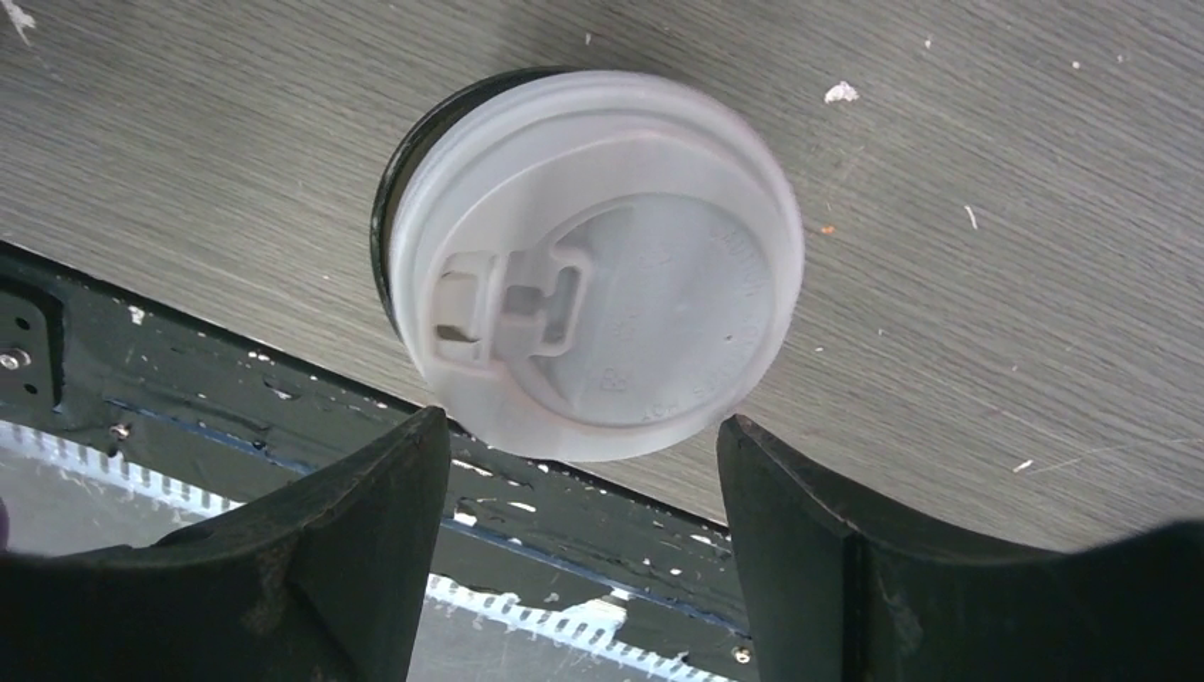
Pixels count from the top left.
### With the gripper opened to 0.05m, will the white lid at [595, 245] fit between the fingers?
no

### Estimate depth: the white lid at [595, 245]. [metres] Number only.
0.116

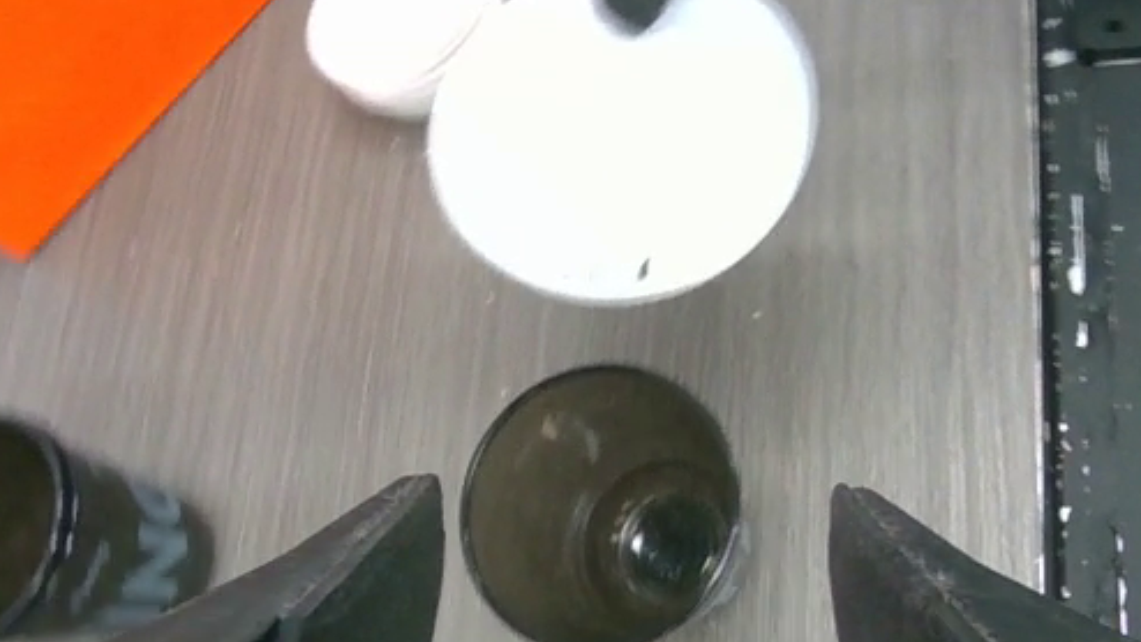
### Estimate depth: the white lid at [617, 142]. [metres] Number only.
0.259

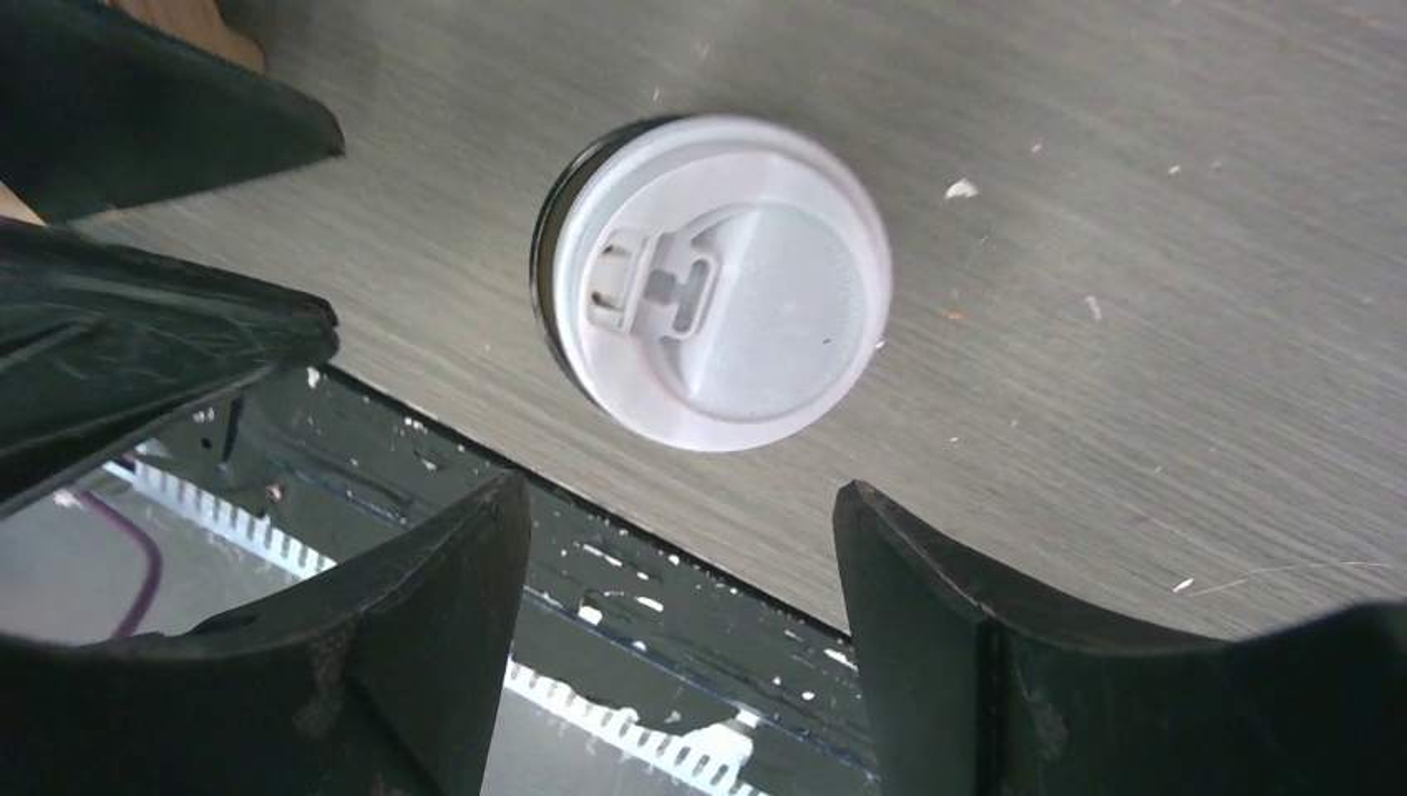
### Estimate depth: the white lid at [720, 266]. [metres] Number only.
0.176

